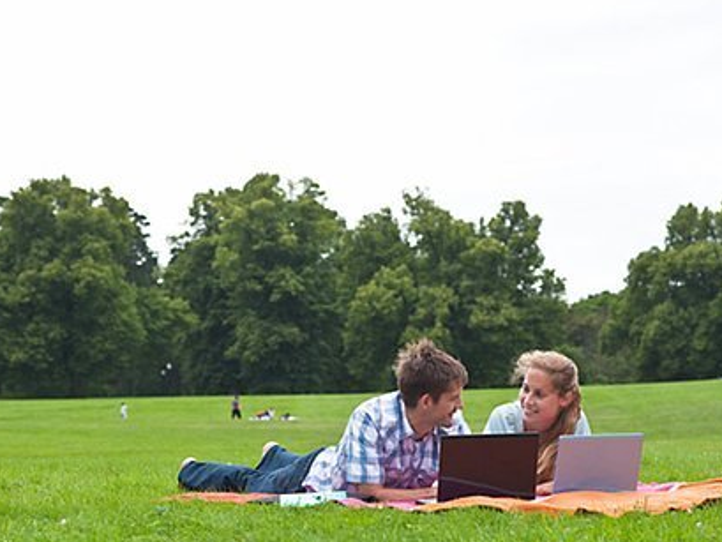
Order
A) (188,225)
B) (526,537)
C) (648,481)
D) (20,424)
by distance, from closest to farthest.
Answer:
(526,537) < (648,481) < (20,424) < (188,225)

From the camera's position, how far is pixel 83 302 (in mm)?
62376

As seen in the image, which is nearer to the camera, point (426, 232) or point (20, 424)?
point (20, 424)

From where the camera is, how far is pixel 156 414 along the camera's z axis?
128 ft

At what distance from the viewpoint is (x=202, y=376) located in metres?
68.3

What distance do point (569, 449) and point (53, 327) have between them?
57140mm

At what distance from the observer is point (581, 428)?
8424 millimetres

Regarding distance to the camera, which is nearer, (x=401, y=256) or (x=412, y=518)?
(x=412, y=518)

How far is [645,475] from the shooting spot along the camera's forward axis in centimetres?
1121

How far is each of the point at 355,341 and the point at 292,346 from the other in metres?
4.99

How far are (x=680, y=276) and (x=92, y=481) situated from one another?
5676cm

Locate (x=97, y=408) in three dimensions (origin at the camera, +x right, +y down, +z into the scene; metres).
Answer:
(-9.94, 5.21, 40.87)

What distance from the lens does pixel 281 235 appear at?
219ft

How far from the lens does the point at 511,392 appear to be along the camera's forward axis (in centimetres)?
3892

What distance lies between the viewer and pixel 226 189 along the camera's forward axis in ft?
241

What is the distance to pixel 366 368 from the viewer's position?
6275 cm

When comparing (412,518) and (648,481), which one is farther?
(648,481)

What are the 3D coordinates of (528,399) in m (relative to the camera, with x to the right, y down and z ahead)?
(1.23, 0.95, 8.10)

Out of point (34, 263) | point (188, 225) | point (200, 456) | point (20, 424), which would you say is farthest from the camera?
point (188, 225)

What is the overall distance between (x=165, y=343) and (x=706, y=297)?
107ft

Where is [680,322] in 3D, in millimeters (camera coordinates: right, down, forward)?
(17600, 2826, 61057)

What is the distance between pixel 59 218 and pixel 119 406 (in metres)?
24.6

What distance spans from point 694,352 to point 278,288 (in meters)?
23.9
